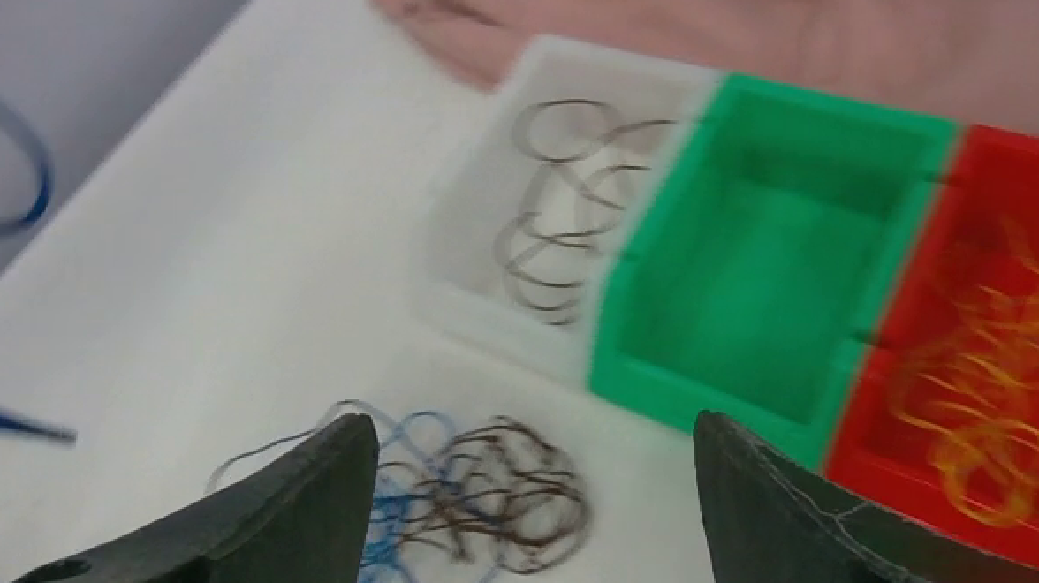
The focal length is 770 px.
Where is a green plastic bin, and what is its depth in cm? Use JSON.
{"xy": [764, 258], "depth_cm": 43.6}
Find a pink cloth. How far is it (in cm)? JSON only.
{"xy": [898, 9], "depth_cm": 47.7}
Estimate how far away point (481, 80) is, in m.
0.553
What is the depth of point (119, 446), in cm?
50.0
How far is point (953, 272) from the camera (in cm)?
39.5
